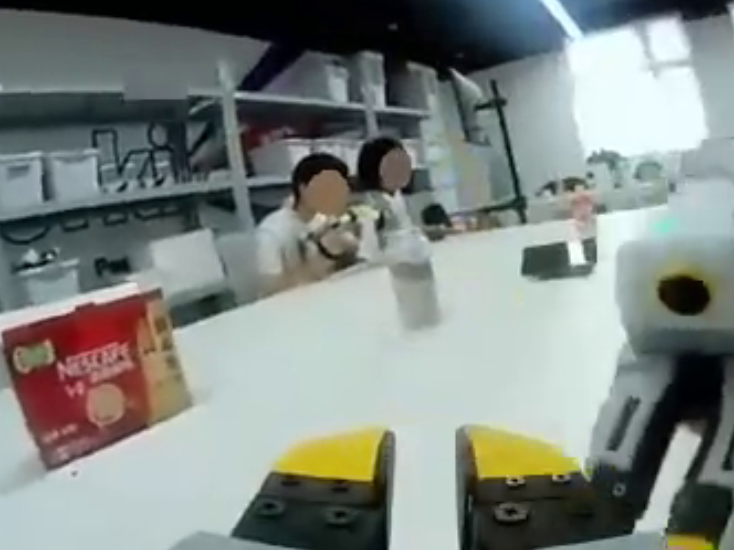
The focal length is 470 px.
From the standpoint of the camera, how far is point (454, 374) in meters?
0.553

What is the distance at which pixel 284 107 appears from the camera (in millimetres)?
3084

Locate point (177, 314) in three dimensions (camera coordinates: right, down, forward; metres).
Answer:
(-1.054, 0.240, 2.446)

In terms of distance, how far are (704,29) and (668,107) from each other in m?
0.976

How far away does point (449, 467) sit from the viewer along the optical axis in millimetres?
359

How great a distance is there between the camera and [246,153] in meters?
3.181

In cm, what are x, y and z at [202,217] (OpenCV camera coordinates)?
(-114.2, -36.4, 306.0)

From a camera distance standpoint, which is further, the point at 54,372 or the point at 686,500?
the point at 54,372

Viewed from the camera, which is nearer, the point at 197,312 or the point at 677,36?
the point at 197,312

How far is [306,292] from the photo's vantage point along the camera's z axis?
1.405 meters

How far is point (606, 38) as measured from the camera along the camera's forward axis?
399.2 centimetres

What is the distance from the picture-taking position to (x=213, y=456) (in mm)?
454

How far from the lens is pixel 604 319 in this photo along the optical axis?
594 millimetres

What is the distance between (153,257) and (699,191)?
2460 millimetres

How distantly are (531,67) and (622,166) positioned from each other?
214.1 cm

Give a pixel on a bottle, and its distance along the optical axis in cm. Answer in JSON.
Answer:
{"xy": [410, 283], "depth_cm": 78.0}

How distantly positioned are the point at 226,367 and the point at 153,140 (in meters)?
2.539

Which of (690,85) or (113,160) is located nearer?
(113,160)

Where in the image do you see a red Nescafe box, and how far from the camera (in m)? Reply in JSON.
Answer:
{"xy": [96, 372], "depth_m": 0.494}
